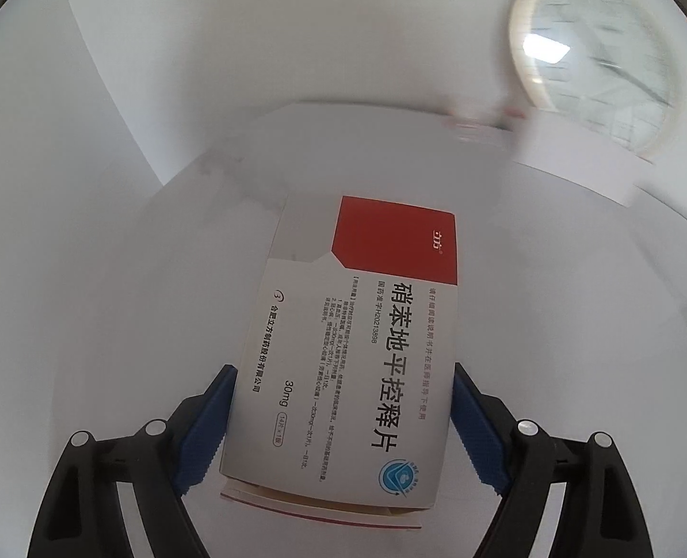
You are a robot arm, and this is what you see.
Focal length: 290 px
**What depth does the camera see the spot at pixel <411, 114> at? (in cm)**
About 37.0 centimetres.

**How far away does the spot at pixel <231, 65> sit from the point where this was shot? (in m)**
I'd estimate 0.346 metres.

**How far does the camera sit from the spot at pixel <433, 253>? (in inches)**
The camera is 4.8 inches from the spot at pixel <433, 253>.

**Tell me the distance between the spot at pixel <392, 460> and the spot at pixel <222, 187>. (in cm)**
I get 33.6 centimetres.

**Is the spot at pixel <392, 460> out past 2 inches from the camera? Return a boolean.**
true

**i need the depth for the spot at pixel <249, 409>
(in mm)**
It's roughly 94 millimetres from the lens.

